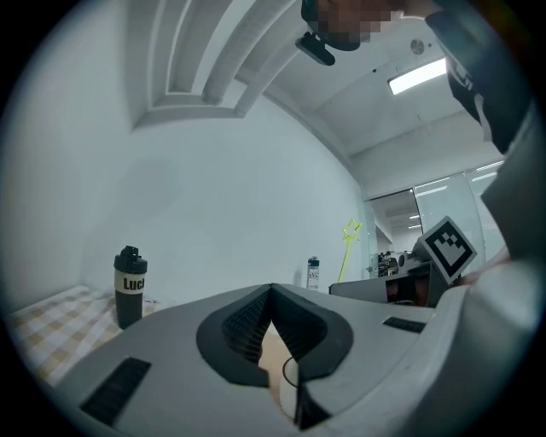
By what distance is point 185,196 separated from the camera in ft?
1.60

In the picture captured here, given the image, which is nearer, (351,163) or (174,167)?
(174,167)

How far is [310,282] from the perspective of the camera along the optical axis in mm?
713

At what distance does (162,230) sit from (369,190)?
128.42 inches

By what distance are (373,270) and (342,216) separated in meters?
1.26

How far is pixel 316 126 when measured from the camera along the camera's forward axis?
180.8cm

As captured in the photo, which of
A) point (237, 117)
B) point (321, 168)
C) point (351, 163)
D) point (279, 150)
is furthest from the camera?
point (351, 163)

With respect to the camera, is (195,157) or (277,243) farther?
(277,243)

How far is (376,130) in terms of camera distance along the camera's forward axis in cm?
190.6

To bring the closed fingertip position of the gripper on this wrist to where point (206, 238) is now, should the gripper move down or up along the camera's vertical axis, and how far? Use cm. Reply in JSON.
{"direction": "down", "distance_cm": 3.4}

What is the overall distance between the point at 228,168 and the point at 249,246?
0.42m

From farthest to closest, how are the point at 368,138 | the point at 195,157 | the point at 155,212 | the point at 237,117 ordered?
the point at 368,138
the point at 237,117
the point at 195,157
the point at 155,212

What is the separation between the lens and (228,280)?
52.8 centimetres

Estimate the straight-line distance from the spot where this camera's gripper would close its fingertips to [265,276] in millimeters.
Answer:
596

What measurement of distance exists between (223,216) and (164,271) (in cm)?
34.4

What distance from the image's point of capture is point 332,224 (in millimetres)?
1170

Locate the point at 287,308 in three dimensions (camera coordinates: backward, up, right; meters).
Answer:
(-0.078, -0.062, 0.010)

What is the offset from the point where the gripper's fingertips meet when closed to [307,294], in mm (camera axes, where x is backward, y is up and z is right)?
(24, -3, 17)

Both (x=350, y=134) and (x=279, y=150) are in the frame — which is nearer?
(x=279, y=150)

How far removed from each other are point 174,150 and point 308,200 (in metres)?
0.93

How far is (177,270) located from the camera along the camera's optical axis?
415mm

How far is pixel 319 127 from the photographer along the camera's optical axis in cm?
188.1

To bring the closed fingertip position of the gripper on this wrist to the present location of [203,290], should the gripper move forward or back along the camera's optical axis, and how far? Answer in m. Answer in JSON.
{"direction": "forward", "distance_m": 0.346}

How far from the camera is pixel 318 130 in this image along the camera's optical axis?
6.054 ft

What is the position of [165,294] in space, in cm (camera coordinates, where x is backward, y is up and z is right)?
(-36.5, -29.6, -41.4)

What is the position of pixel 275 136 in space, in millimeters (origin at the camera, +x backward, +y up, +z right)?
(-929, 658, 19)

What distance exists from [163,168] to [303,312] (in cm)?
68.3
